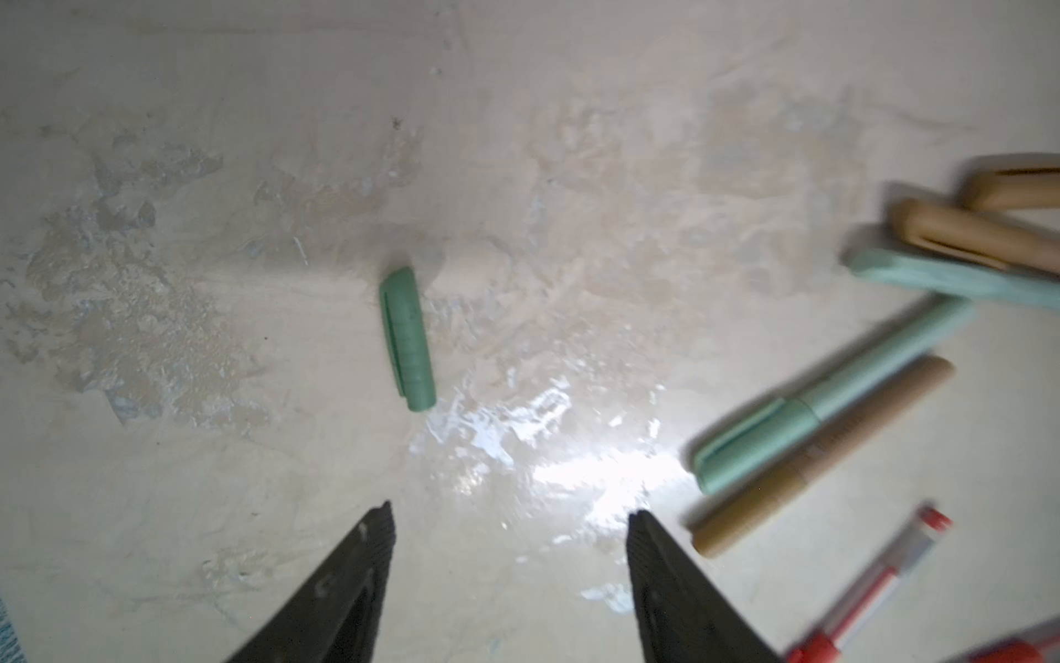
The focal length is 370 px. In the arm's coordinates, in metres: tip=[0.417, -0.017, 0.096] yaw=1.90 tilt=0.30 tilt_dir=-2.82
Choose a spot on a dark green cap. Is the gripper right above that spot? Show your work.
Dark green cap: pixel (407, 338)
Spot straight below the gripper: (504, 406)
Gap right in the picture ≈ -0.040 m
Gap up in the picture ≈ 0.034 m
Picture right, in the arm's axes = (cos(yaw), sin(yaw)) = (cos(1.90), sin(1.90)) = (-0.323, 0.946)
Picture up, in the arm's axes = (-sin(yaw), cos(yaw)) = (-0.946, -0.323)
Move = gap right · picture right + gap up · picture up = -0.040 · (-0.323, 0.946) + 0.034 · (-0.946, -0.323) = (-0.019, -0.049) m
Goal = tip + move = (0.417, -0.017) + (-0.019, -0.049) = (0.398, -0.066) m
Length of the move = √((-0.019)² + (-0.049)²) = 0.053 m
Lined up (within 0.02 m)? 0.053 ≥ 0.02, so no
